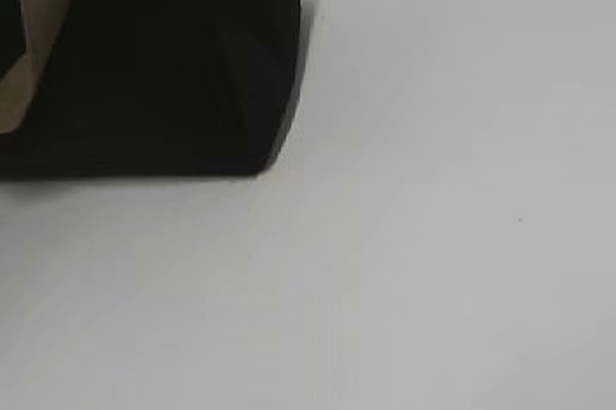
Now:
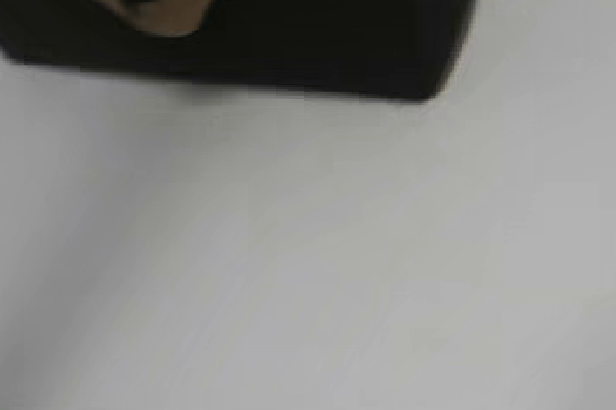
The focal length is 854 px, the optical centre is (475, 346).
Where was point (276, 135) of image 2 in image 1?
[112, 222]
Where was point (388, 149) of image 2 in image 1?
[226, 223]
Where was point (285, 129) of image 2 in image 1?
[120, 216]
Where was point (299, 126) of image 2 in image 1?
[134, 212]
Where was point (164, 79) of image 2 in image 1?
out of view
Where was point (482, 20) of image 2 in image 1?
[307, 98]
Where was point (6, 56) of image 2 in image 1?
out of view
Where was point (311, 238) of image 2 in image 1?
[155, 314]
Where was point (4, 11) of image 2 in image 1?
out of view
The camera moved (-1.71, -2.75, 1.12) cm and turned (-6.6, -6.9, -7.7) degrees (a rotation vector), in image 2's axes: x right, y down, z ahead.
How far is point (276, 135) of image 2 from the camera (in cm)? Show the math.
In image 1: (112, 222)
Lens distortion: small
Corrected for the turn = (112, 222) rotated by (6.6, 6.9, 7.7) degrees = (246, 86)
Shift in y = 86 − 135 = -49 px
Pixels from centre = 86 − 346 = -260 px
Depth = (focal length × move down − pixels from centre × move ahead) / shift = (854 × (-2.75) − (-260) × 1.12) / (-49) = (-2348.5 − (-291.2)) / (-49) = -2057.3 / (-49) = 42.0 cm
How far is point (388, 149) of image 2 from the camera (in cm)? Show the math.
In image 1: (226, 223)
Lens distortion: small
Corrected for the turn = (226, 223) rotated by (6.6, 6.9, 7.7) degrees = (354, 100)
Shift in y = 100 − 149 = -49 px
Pixels from centre = 100 − 346 = -246 px
Depth = (focal length × move down − pixels from centre × move ahead) / shift = (854 × (-2.75) − (-246) × 1.12) / (-49) = (-2348.5 − (-275.52)) / (-49) = -2072.98 / (-49) = 42.3 cm
